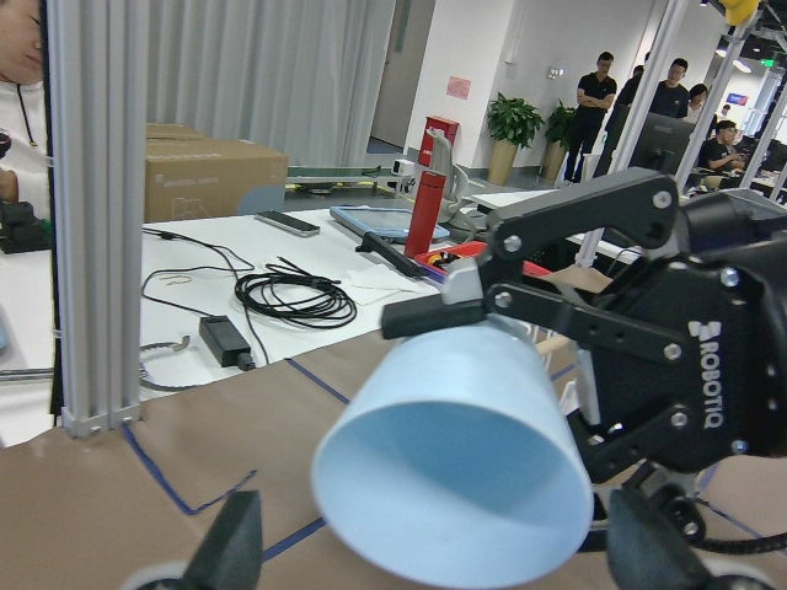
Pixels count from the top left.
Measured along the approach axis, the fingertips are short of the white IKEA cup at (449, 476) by 4 cm.
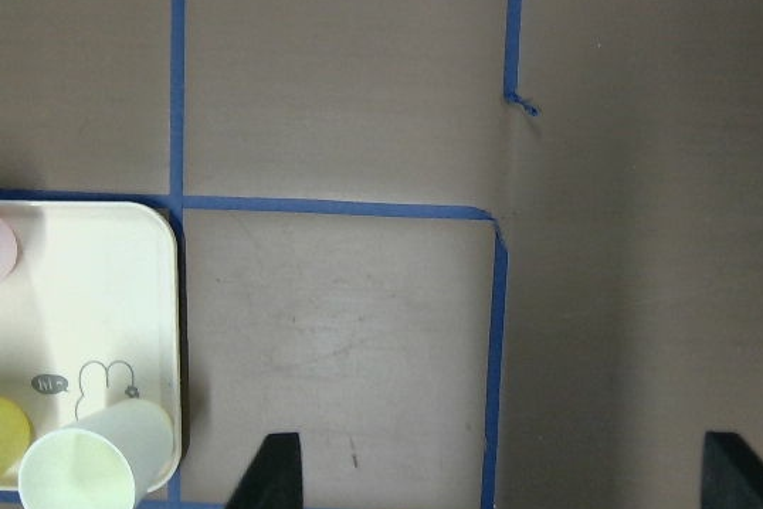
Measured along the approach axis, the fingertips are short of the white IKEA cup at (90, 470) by 30 cm.
